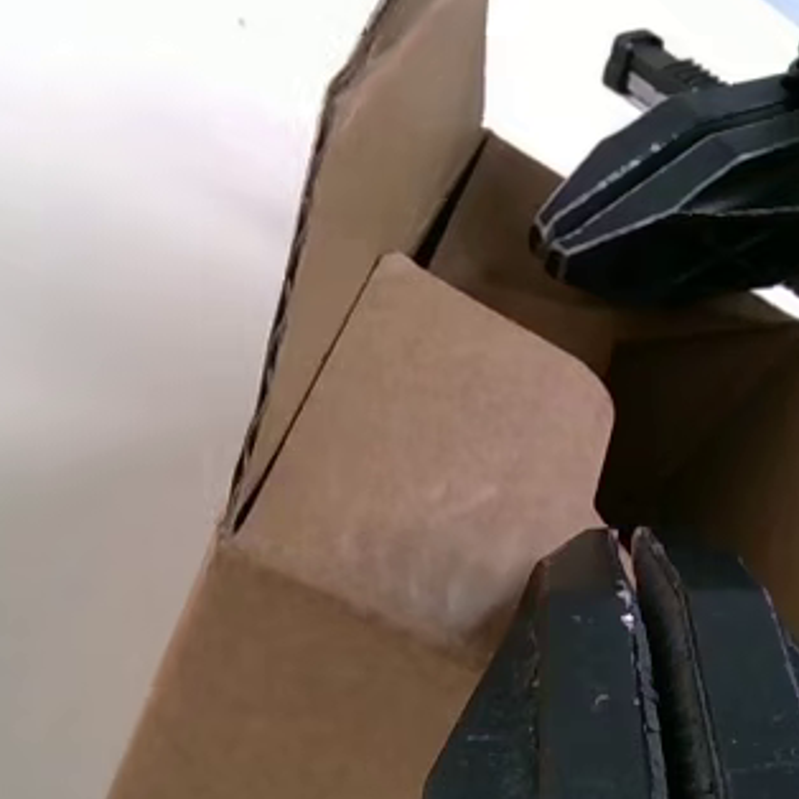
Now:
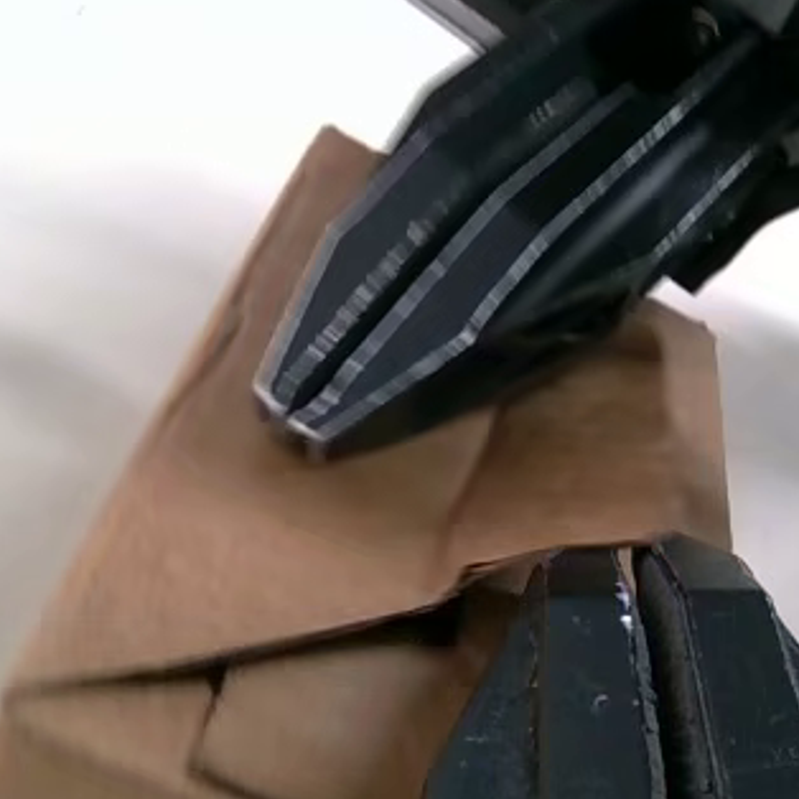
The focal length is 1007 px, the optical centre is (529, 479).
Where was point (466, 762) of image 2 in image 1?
on the gripper
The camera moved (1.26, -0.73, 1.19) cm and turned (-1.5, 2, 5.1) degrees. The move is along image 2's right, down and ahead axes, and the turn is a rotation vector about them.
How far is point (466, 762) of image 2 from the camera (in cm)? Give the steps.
In image 1: it moves with the camera, so can't triangulate
Depth ≈ 6.7 cm
